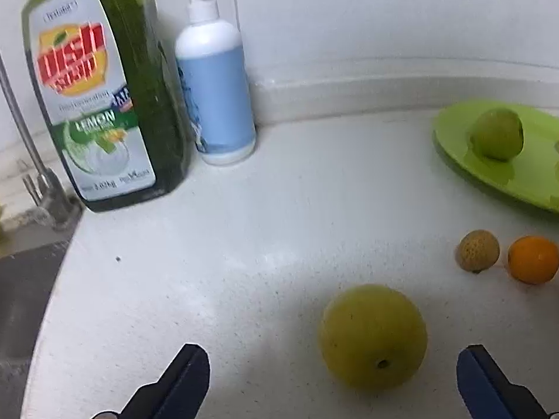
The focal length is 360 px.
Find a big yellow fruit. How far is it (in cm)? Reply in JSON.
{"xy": [371, 334], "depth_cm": 14.6}
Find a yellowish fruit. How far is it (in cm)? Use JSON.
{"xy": [478, 252], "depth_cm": 21.3}
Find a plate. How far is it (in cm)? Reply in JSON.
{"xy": [537, 177], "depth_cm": 29.9}
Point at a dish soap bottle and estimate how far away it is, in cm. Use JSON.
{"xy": [208, 51], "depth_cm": 24.6}
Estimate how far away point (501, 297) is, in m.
0.21
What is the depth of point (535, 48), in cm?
38.9
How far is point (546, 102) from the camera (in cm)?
43.8
